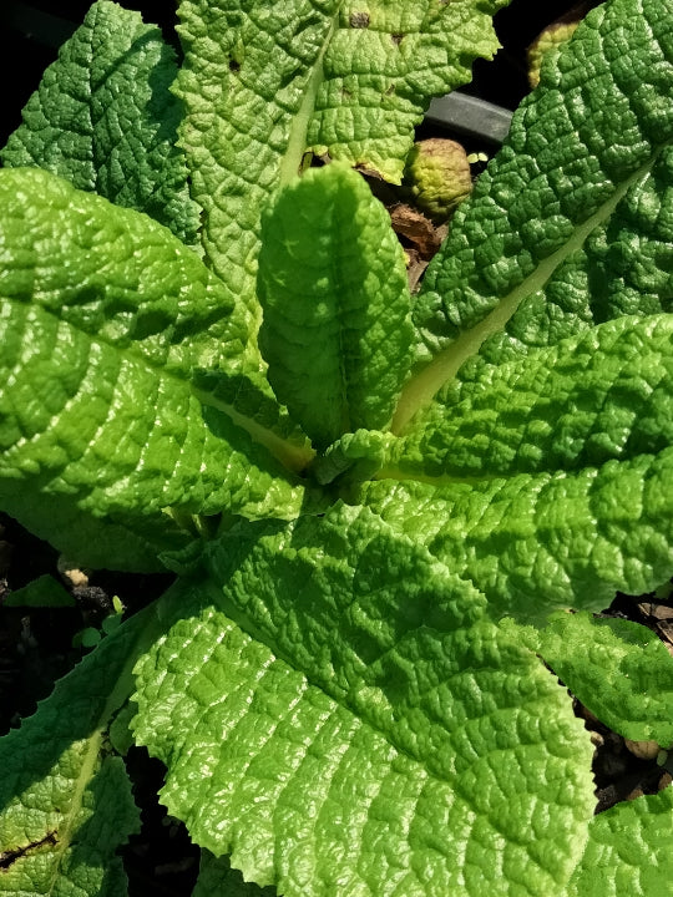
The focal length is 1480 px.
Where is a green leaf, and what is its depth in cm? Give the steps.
Position in the image: (333, 304)
Endpoints: (323, 170), (343, 431)
Apparent size = √((343 - 323)² + (431 - 170)²) = 262 px
Physical size ≈ 5.1 cm
Depth = focal length · physical size / apparent size = 1480 · 5.1 / 262 = 28.8 cm
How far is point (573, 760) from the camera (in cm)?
25.5
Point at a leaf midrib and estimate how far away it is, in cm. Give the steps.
Position in the image: (501, 312)
Endpoints: (391, 424), (668, 142)
Apparent size = √((668 - 391)² + (424 - 142)²) = 395 px
Physical size ≈ 9.2 cm
Depth = focal length · physical size / apparent size = 1480 · 9.2 / 395 = 34.5 cm
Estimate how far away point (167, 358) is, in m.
0.30
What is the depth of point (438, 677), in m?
0.27
